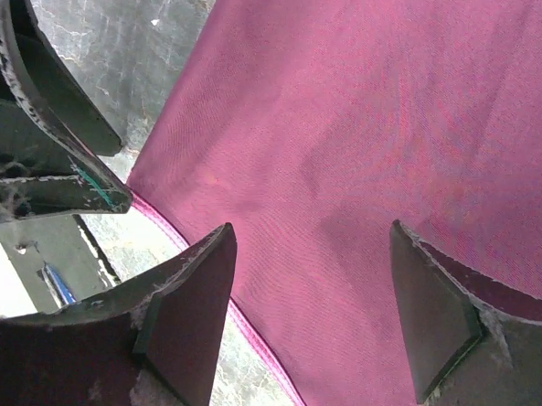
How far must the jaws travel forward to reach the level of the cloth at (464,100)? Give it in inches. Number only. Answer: 1.5
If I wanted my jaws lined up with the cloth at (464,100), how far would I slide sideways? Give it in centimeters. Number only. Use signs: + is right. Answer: +5.8
